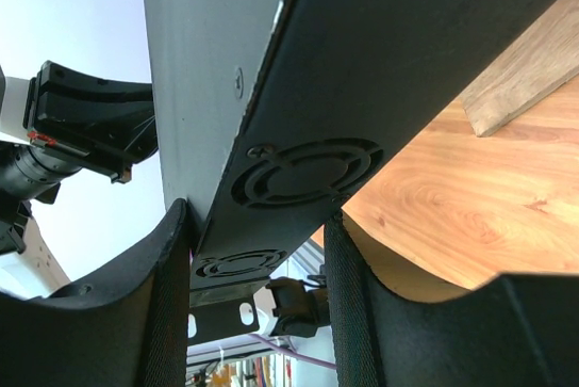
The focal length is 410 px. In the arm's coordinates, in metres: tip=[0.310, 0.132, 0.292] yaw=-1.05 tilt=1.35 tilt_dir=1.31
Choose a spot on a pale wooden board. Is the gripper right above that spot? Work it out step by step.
Pale wooden board: pixel (571, 35)
Going straight down, the gripper lands: right of the picture
Offset right in the picture ~ -0.093 m
Offset up in the picture ~ 0.090 m
Picture right, in the arm's axes = (cos(yaw), sin(yaw)) = (cos(-1.05), sin(-1.05)) = (0.498, -0.867)
Picture up, in the arm's axes = (-sin(yaw), cos(yaw)) = (0.867, 0.498)
Move = offset right * picture right + offset up * picture up = -0.093 * (0.498, -0.867) + 0.090 * (0.867, 0.498) = (0.032, 0.125) m
Target = tip + move = (0.310, 0.132) + (0.032, 0.125) = (0.342, 0.257) m
Distance to move = sqrt(0.032**2 + 0.125**2) = 0.129 m
Lined up (within 0.02 m)? 0.129 >= 0.02, so no
